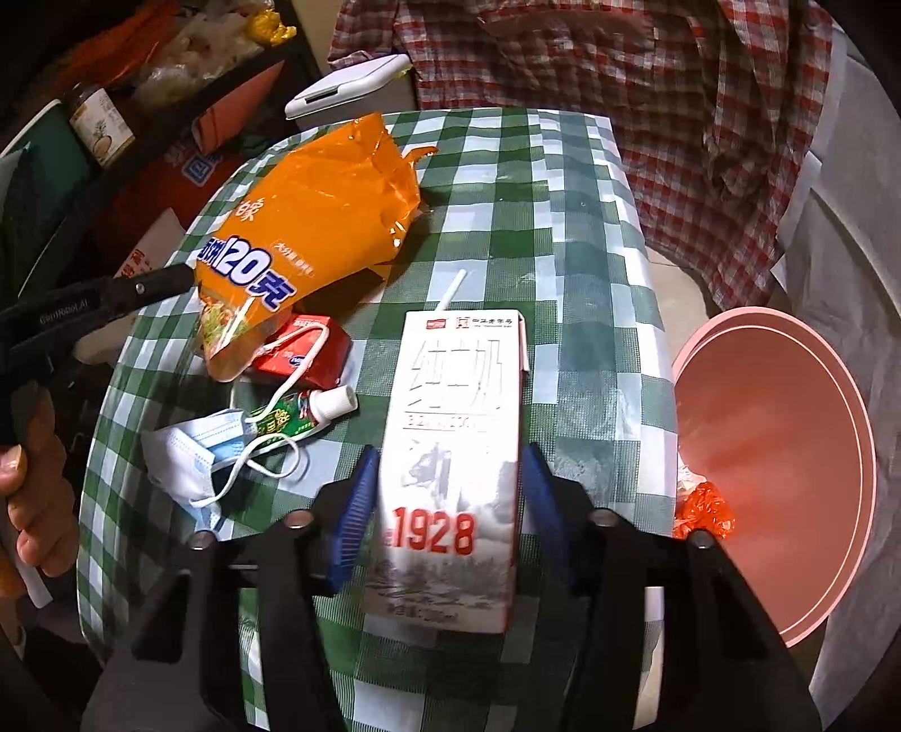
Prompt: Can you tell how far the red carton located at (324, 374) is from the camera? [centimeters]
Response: The camera is 16.6 cm from the red carton located at (324, 374).

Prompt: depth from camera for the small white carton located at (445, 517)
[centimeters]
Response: 10.4 cm.

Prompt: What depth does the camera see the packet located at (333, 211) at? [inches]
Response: Roughly 6.9 in.

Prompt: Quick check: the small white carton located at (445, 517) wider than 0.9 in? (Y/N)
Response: Y

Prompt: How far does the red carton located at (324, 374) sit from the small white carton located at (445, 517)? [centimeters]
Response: They're about 9.8 cm apart.

